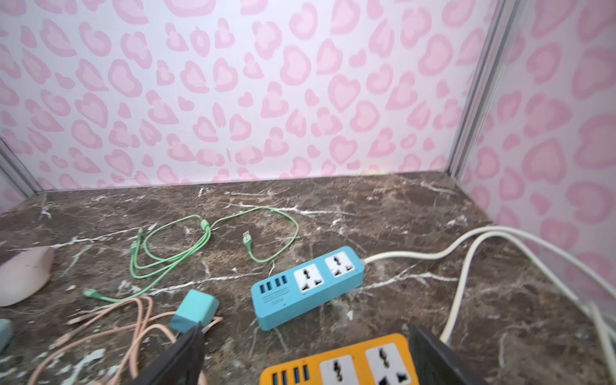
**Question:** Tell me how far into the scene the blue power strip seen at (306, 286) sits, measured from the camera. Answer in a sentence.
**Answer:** The blue power strip seen at (306, 286) lies at roughly 291 millimeters from the camera.

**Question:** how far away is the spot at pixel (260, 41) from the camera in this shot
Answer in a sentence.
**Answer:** The spot at pixel (260, 41) is at a depth of 453 millimeters.

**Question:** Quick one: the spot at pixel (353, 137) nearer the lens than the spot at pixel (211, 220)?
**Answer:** No

